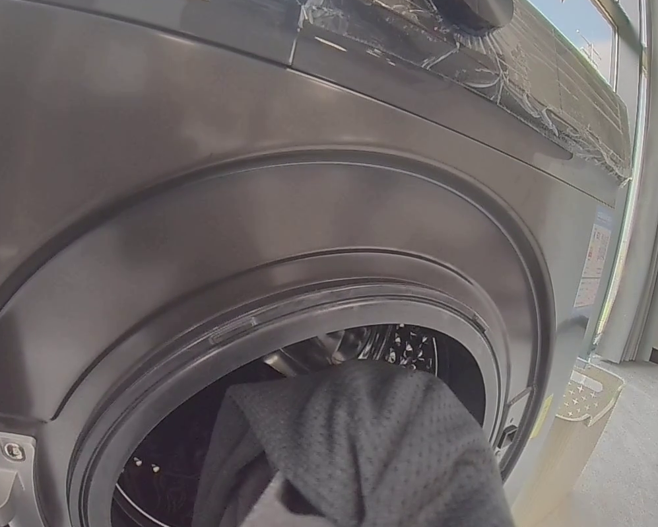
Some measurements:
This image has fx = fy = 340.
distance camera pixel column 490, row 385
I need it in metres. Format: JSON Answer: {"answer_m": 0.265}
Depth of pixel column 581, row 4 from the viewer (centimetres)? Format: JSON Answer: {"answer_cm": 113.3}
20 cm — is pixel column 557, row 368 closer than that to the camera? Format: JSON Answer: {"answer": false}
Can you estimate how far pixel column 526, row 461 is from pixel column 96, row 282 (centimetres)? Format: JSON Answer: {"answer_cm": 46.1}
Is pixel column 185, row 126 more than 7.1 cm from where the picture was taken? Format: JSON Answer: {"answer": true}
